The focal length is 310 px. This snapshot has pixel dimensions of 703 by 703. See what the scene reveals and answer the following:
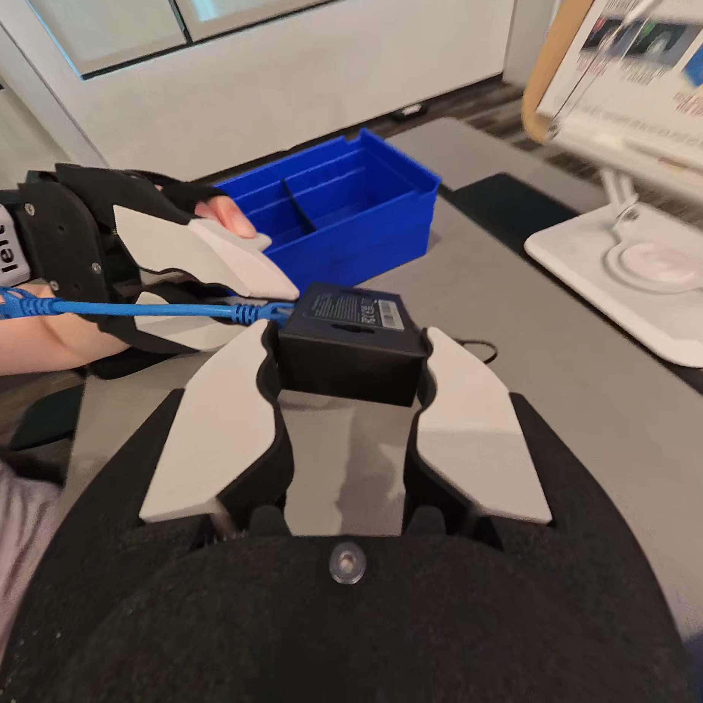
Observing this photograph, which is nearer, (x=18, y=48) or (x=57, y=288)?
(x=57, y=288)

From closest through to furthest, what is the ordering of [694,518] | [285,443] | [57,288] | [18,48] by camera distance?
[285,443]
[57,288]
[694,518]
[18,48]

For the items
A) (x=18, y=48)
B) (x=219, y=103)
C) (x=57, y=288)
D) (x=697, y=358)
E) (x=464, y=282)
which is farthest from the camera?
(x=219, y=103)

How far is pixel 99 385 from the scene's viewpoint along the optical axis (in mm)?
393

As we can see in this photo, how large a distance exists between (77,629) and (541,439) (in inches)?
3.69

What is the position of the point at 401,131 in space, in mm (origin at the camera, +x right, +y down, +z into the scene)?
(406, -1806, 2491)

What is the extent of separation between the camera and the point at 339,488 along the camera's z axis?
0.268m

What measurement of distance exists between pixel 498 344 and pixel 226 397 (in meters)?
0.304

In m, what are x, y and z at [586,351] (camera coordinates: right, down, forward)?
(0.229, -0.001, 0.300)

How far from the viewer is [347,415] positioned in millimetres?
307

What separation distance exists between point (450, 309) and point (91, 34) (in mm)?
2830

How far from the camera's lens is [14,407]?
1.430 metres

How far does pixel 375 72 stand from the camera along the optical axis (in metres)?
2.380

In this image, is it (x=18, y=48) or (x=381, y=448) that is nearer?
(x=381, y=448)

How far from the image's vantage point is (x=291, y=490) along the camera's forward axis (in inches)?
10.79

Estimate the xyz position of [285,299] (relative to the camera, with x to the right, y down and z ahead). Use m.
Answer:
(-0.032, -0.025, 0.147)

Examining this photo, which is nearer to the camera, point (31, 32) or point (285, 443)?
point (285, 443)

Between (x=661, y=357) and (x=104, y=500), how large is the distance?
40.4 cm

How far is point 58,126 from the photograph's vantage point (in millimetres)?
1858

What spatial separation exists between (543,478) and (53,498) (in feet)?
1.839

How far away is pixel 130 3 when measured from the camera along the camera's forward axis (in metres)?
1.751

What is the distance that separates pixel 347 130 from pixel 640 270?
9.653ft

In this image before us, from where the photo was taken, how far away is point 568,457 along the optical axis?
71mm
